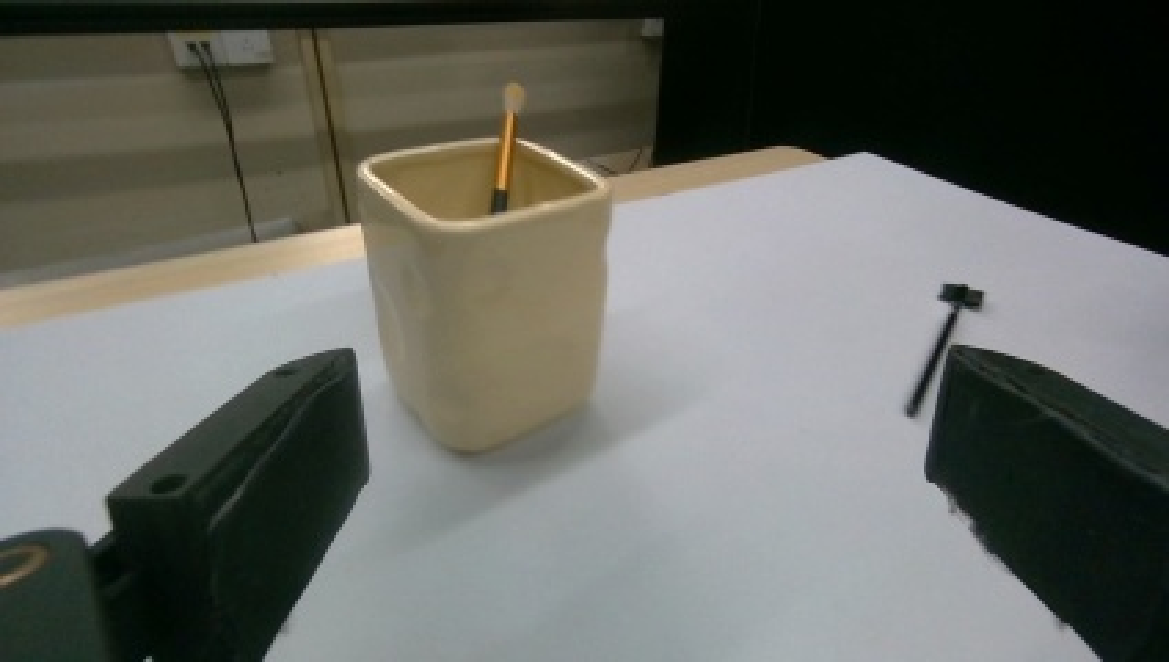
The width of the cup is 9.8 cm.
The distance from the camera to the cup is 21.2 cm.
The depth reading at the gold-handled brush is 26.7 cm.
